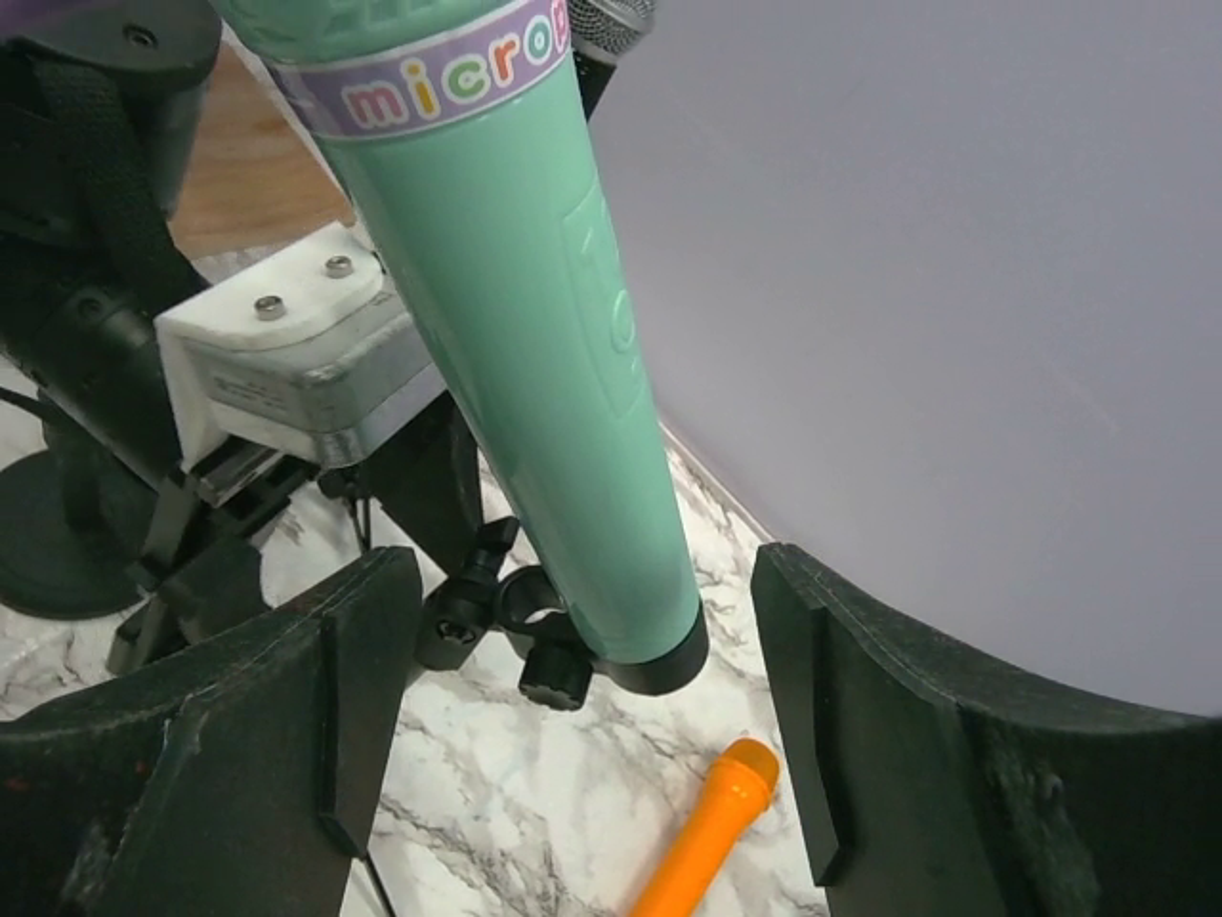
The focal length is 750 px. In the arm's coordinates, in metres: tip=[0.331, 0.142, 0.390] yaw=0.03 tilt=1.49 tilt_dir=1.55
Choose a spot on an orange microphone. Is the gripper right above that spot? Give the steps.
Orange microphone: pixel (739, 784)
Spot straight below the gripper: (585, 561)
Gap right in the picture ≈ 0.282 m
Gap up in the picture ≈ 0.045 m (measured parallel to the ground, though from here the point appears below the landing spot)
Picture right, in the arm's axes = (cos(yaw), sin(yaw)) = (cos(0.03), sin(0.03)) = (1.000, 0.030)
Picture up, in the arm's axes = (-sin(yaw), cos(yaw)) = (-0.030, 1.000)
Move = gap right × picture right + gap up × picture up = 0.282 × (1.000, 0.030) + 0.045 × (-0.030, 1.000) = (0.281, 0.053) m
New position = tip + move = (0.331, 0.142) + (0.281, 0.053) = (0.612, 0.195) m
Length of the move = √(0.281² + 0.053²) = 0.286 m
Lined up (within 0.02 m)? 0.286 ≥ 0.02, so no
